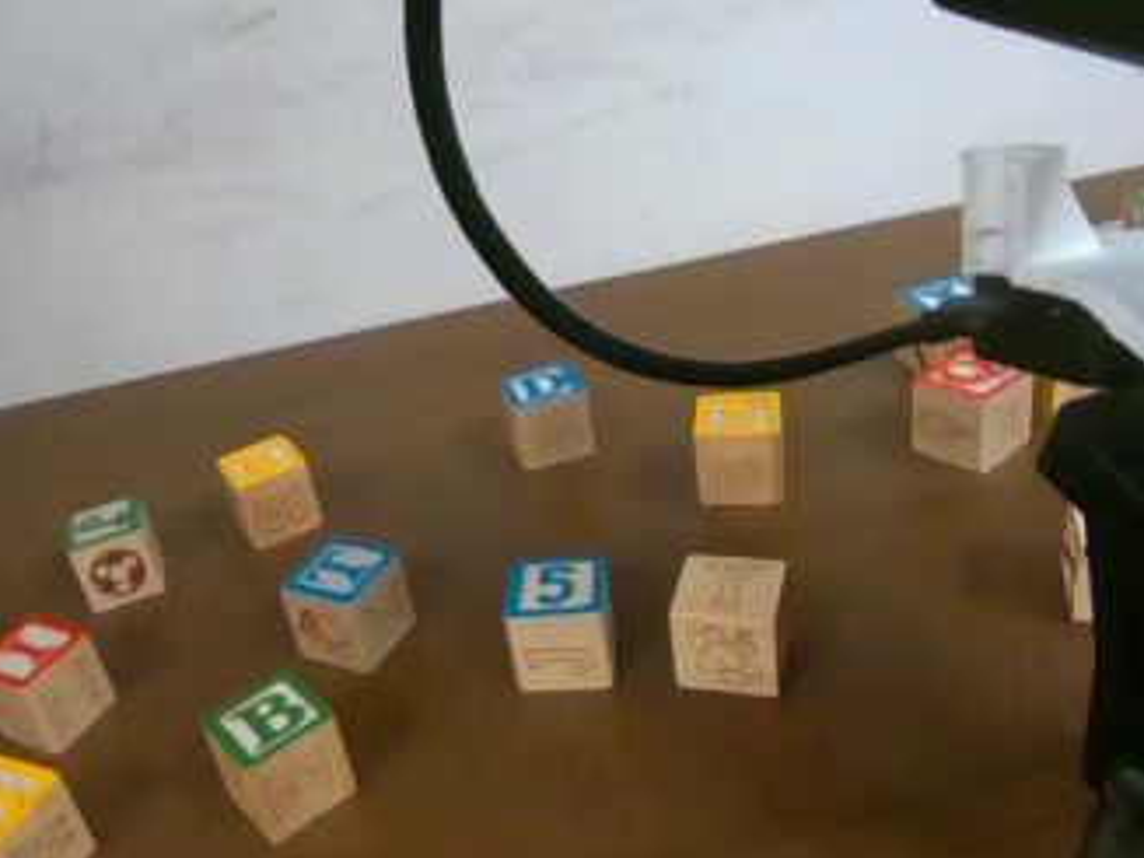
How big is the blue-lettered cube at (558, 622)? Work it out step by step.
Actual size ≈ 4.0 cm
Edges: (558, 558), (558, 688)
Size in pixels = 688 − 558 = 130 px
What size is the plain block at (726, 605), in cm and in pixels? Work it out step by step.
Actual size ≈ 3.9 cm
Edges: (724, 690), (728, 557)
Size in pixels = √((728 − 724)² + (690 − 557)²) = 133 px
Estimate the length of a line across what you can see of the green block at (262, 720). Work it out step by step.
Actual size ≈ 2.9 cm
Edges: (221, 747), (310, 691)
Size in pixels = √((310 − 221)² + (747 − 691)²) = 105 px
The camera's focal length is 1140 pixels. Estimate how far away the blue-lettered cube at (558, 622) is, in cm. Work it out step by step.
Depth = focal length × actual size ÷ size in pixels = 1140 × 4.0 ÷ 130 = 35.1 cm
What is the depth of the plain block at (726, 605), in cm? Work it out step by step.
Depth = focal length × actual size ÷ size in pixels = 1140 × 3.9 ÷ 133 = 33.4 cm
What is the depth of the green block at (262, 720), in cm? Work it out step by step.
Depth = focal length × actual size ÷ size in pixels = 1140 × 2.9 ÷ 105 = 31.5 cm
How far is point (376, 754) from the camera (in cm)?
34.6
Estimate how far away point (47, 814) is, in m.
0.316
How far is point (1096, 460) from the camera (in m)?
0.199
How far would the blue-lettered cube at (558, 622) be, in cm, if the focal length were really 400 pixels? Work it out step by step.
Depth = focal length × actual size ÷ size in pixels = 400 × 4.0 ÷ 130 = 12.3 cm
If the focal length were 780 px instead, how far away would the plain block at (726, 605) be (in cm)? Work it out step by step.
Depth = focal length × actual size ÷ size in pixels = 780 × 3.9 ÷ 133 = 22.9 cm
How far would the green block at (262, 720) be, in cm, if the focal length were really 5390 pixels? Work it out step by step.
Depth = focal length × actual size ÷ size in pixels = 5390 × 2.9 ÷ 105 = 148.9 cm
